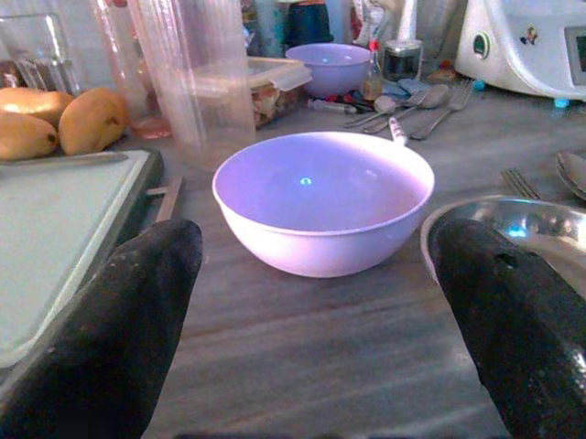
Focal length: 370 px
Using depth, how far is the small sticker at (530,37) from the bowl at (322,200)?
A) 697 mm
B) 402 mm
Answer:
B
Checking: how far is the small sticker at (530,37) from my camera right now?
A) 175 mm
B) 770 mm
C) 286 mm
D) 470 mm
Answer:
D
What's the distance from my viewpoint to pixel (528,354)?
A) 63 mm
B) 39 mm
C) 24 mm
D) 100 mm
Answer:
A
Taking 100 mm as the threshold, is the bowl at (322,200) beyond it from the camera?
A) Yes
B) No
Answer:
A
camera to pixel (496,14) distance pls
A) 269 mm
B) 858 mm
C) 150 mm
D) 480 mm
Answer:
D
